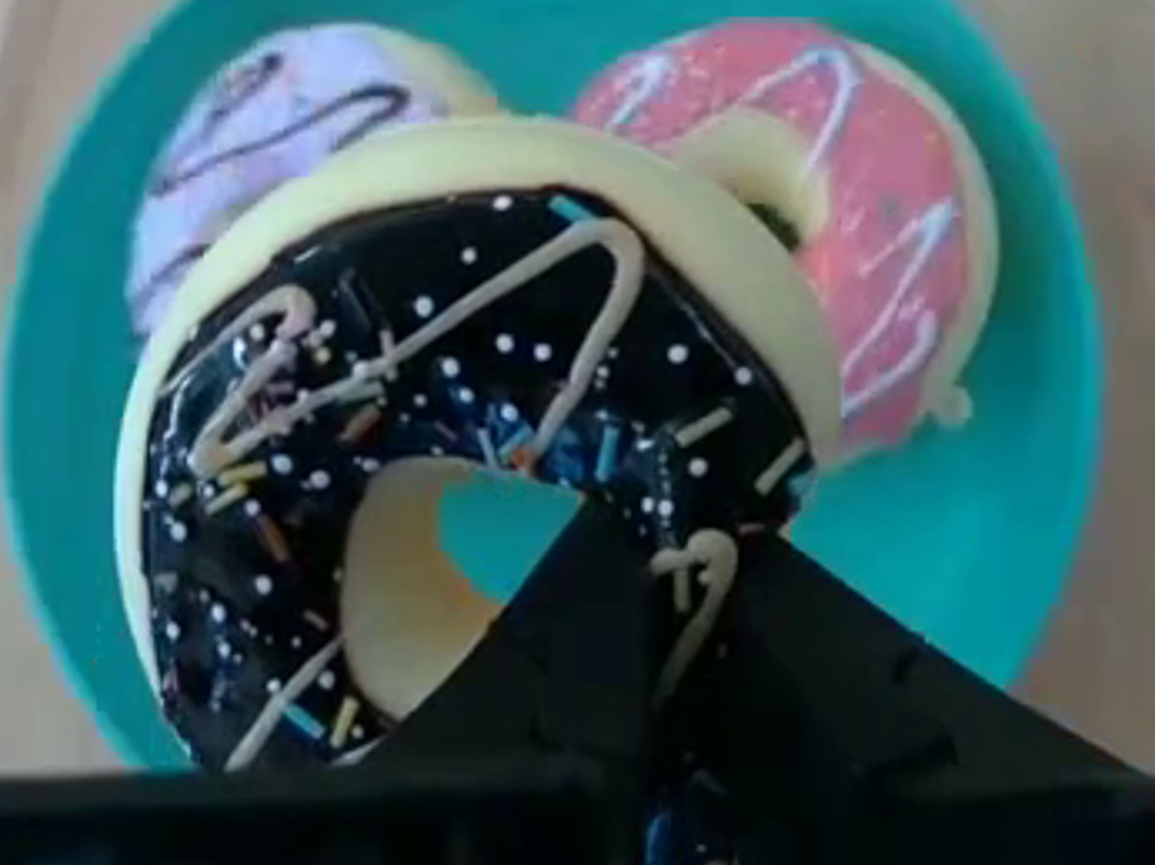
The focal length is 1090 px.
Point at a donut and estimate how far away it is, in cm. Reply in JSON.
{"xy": [782, 105], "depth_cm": 20.2}
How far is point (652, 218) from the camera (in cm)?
9.7
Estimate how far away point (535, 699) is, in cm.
6.6
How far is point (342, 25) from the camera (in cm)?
20.9
